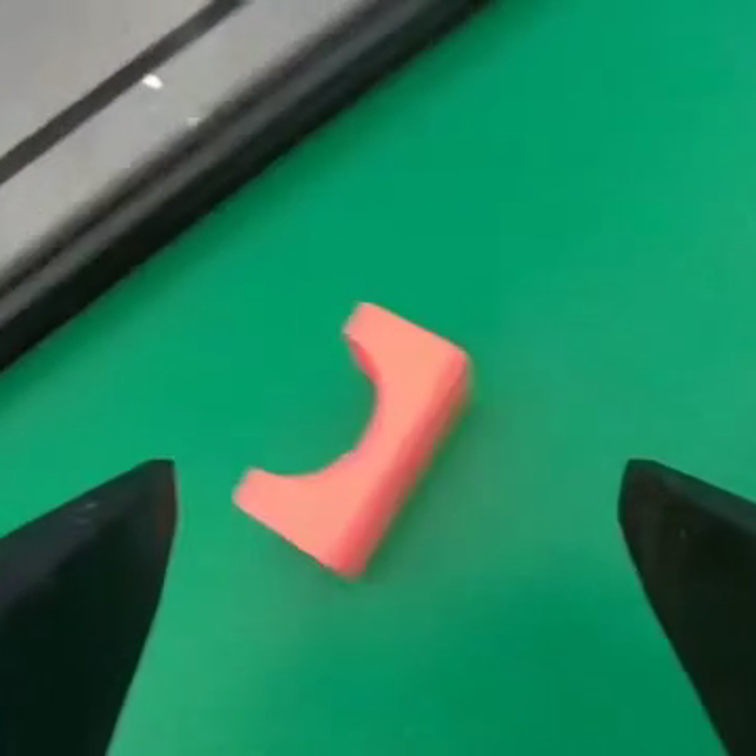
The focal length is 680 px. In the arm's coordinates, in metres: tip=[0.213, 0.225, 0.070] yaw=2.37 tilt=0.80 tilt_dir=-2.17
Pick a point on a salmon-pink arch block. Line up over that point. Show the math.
Salmon-pink arch block: at (328, 507)
Spot straight below the gripper: (426, 575)
Offset right in the picture ≈ -0.019 m
Offset up in the picture ≈ 0.011 m
Picture right, in the arm's axes = (cos(yaw), sin(yaw)) = (cos(2.37), sin(2.37)) = (-0.717, 0.697)
Picture up, in the arm's axes = (-sin(yaw), cos(yaw)) = (-0.697, -0.717)
Move = offset right × picture right + offset up × picture up = -0.019 × (-0.717, 0.697) + 0.011 × (-0.697, -0.717) = (0.006, -0.021) m
Target = tip + move = (0.213, 0.225) + (0.006, -0.021) = (0.219, 0.204) m
Distance to move = √(0.006² + (-0.021)²) = 0.022 m
Lined up before the move (within 0.02 m)? 0.022 ≥ 0.02, so no
